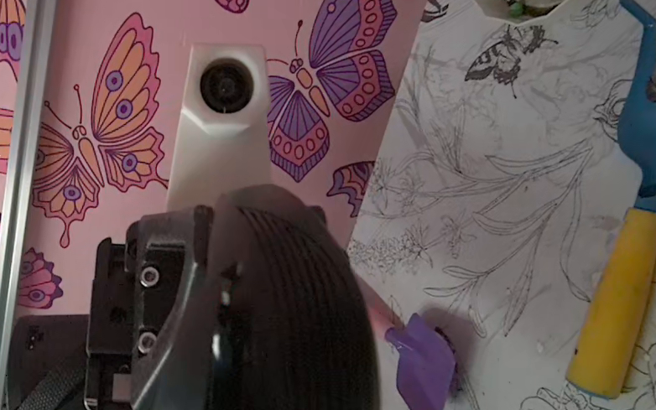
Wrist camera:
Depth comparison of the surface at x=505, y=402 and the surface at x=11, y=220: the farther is the surface at x=11, y=220.
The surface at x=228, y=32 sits 631 mm from the camera.
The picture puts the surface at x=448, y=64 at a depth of 583 mm.
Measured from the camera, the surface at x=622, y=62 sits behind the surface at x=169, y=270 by 232 mm.
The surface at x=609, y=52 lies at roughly 436 mm from the camera.
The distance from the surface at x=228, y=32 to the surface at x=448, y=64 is 227 mm.
